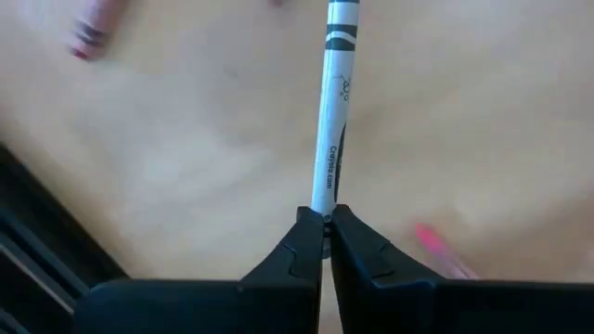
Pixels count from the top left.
1. Which is the more faraway one, the grey-white crayon @ (335, 110) or the bench @ (186, 167)?
The farther one is the bench.
2. Given the spot at pixel (238, 225) and the spot at pixel (329, 118), return the one farther from the camera.
The spot at pixel (238, 225) is the more distant one.
3. For this photo, is the spot at pixel (339, 266) or the spot at pixel (424, 250) closer to the camera?
The spot at pixel (339, 266) is nearer the lens.
4. How long would a straight line from the spot at pixel (238, 225) to the bench @ (186, 167) be? Report lengths in inches.
approx 1.5 inches
5. I want to know how far the grey-white crayon @ (335, 110) is from the spot at pixel (339, 266). Report lengths in inches.
approx 1.7 inches
